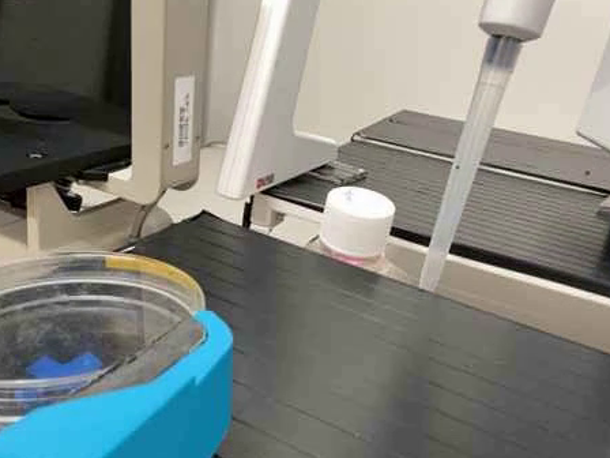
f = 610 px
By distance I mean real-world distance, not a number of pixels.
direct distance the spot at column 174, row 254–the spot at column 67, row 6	0.754 m
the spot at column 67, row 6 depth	0.918 m
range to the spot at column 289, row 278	0.296 m
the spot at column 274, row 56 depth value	0.367 m
